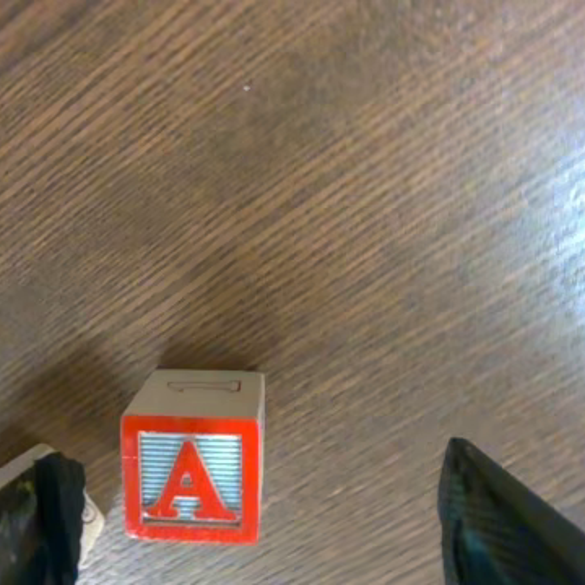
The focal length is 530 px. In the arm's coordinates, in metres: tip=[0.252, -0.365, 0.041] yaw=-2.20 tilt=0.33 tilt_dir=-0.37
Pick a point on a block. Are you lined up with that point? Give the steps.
Block: at (194, 416)
Where the gripper would land: (244, 443)
Error right in the picture ≈ -0.011 m
Error up in the picture ≈ 0.005 m
Picture right, in the arm's axes = (cos(yaw), sin(yaw)) = (cos(-2.20), sin(-2.20)) = (-0.589, -0.808)
Picture up, in the arm's axes = (-sin(yaw), cos(yaw)) = (0.808, -0.589)
Move = error right × picture right + error up × picture up = -0.011 × (-0.589, -0.808) + 0.005 × (0.808, -0.589) = (0.011, 0.006) m
New position = tip + move = (0.252, -0.365) + (0.011, 0.006) = (0.263, -0.359) m
Length of the move = √(0.011² + 0.006²) = 0.013 m
Lined up (within 0.02 m)? 0.013 < 0.02, so yes
